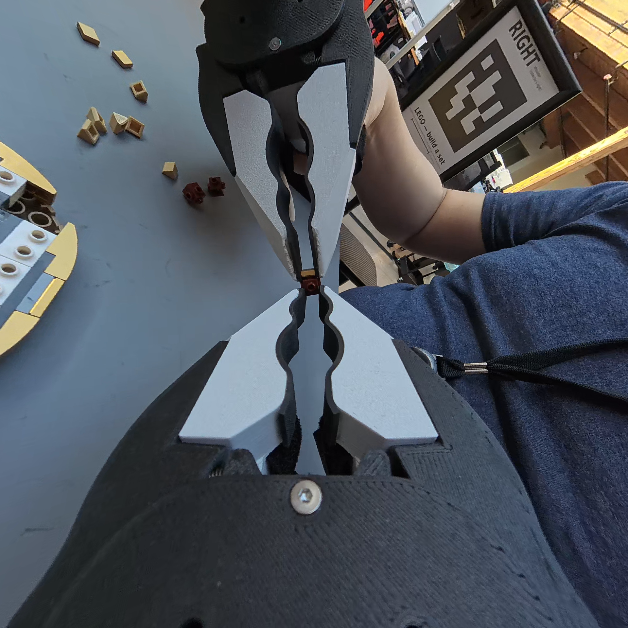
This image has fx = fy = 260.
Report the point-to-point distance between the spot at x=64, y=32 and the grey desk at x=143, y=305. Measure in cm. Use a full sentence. The straight-line distance between the spot at x=64, y=32 and the grey desk at x=143, y=305 is 16.0 cm.
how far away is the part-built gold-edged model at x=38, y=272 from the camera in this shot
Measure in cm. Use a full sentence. Seen from the camera, the part-built gold-edged model at x=38, y=272 lies at a depth of 9.5 cm.
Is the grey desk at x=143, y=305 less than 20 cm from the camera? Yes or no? yes
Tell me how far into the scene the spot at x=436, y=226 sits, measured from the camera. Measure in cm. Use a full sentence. The z-distance from the camera to the spot at x=436, y=226 is 32.6 cm.
